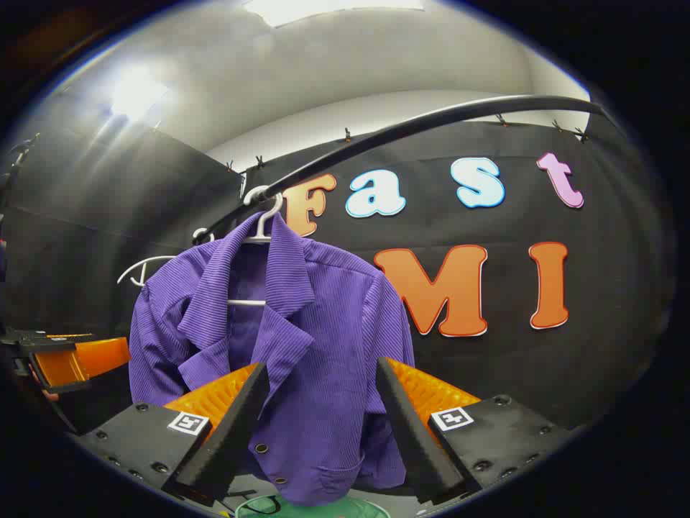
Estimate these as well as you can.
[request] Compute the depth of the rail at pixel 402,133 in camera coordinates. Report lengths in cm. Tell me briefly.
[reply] Close to 18.4 cm.
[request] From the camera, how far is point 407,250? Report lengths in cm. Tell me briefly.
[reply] Depth: 75.7 cm.
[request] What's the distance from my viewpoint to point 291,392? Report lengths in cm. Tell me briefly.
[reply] Approximately 24.7 cm.
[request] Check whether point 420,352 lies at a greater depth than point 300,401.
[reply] yep
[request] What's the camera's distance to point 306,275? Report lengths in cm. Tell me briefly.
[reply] That's 28.1 cm.
